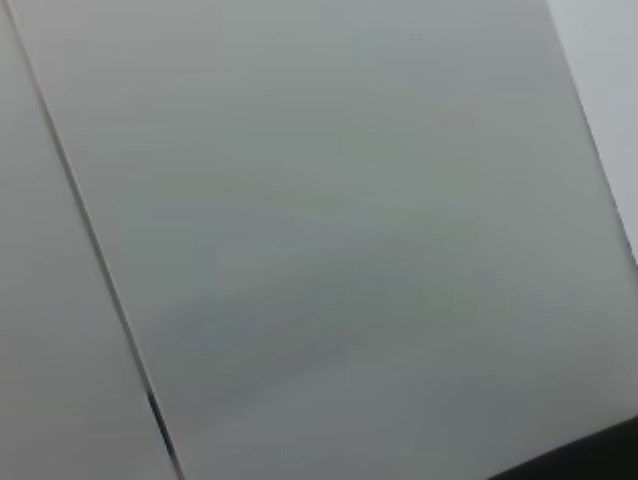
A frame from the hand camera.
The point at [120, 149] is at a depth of 0.829m.
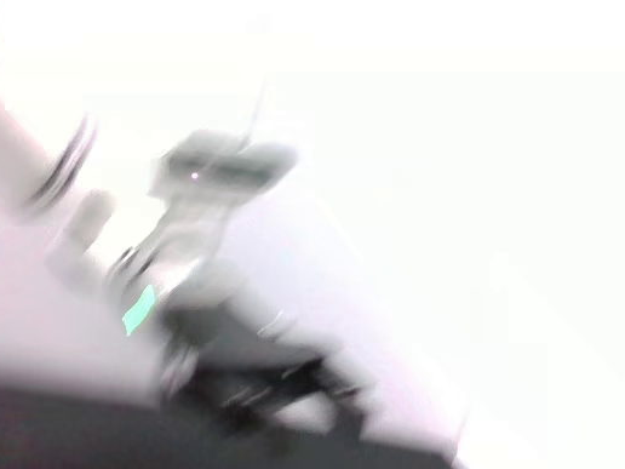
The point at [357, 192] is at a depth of 0.873m.
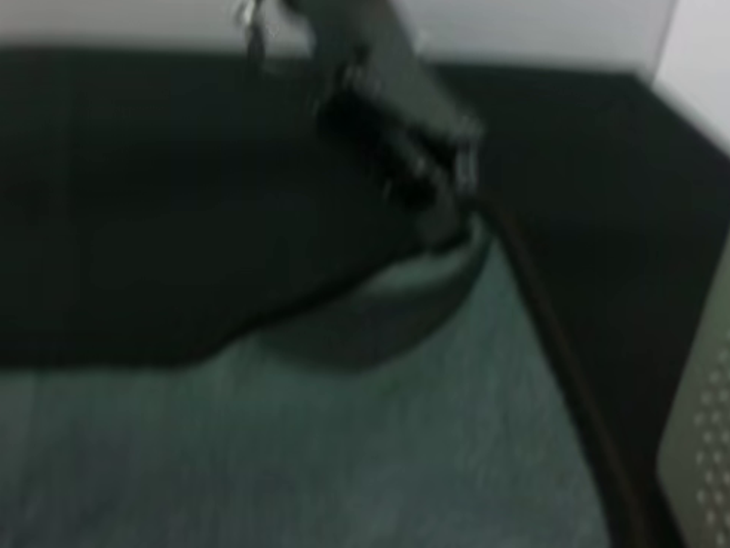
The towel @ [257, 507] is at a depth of 0.375m.
